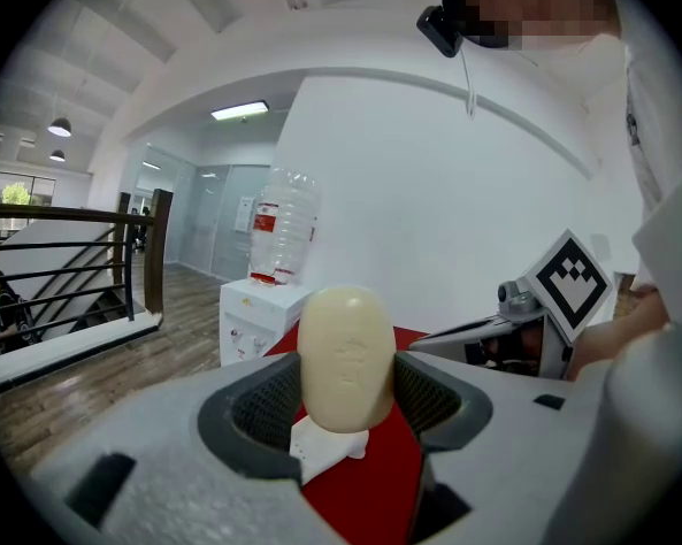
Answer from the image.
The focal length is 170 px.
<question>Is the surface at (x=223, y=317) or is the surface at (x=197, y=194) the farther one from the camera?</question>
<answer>the surface at (x=197, y=194)</answer>
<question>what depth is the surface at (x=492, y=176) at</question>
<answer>63.6cm</answer>
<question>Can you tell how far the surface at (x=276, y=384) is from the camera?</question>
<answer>6.9cm</answer>
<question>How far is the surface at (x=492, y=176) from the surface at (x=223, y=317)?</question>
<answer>139.8cm</answer>
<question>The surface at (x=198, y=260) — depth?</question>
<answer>321.6cm</answer>
